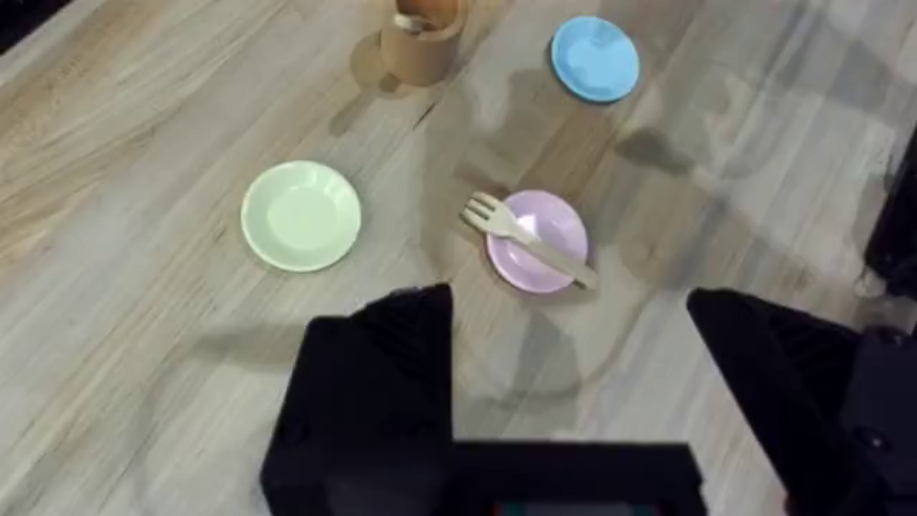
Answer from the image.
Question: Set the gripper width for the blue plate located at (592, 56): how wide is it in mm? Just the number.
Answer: 79

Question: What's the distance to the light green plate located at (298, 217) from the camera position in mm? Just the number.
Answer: 364

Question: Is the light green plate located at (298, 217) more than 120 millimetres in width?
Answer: no

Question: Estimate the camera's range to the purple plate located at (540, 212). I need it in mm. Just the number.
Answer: 399

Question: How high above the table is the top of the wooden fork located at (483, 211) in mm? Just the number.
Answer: 19

